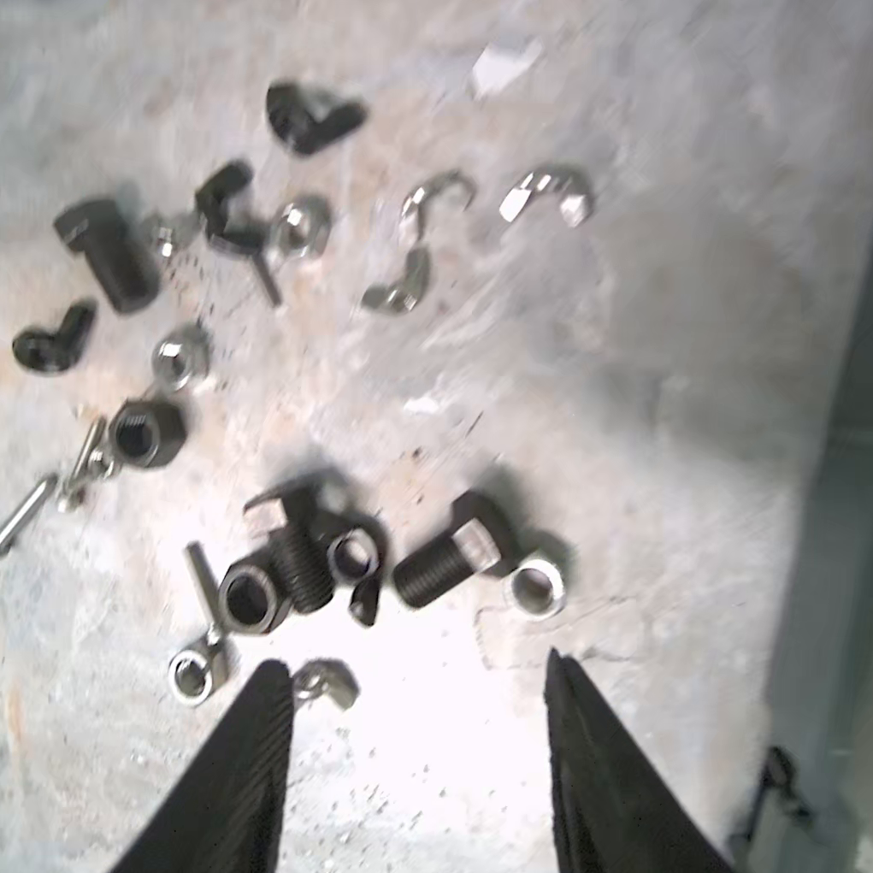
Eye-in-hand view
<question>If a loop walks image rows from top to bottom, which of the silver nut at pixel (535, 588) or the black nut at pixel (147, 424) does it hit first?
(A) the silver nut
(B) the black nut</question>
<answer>B</answer>
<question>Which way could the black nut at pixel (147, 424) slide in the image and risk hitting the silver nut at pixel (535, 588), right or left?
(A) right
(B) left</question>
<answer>A</answer>
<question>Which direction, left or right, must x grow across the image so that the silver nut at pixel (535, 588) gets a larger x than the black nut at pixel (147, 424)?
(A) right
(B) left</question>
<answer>A</answer>
